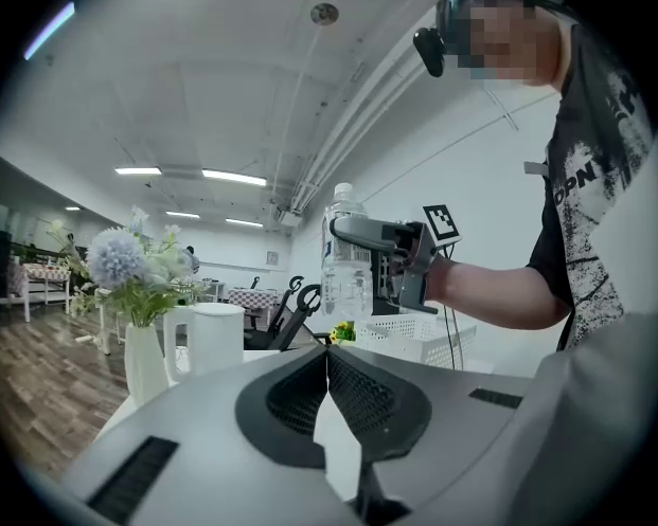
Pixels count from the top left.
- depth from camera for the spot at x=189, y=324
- 10.4 inches.
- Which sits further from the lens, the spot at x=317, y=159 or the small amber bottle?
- Small amber bottle not visible.
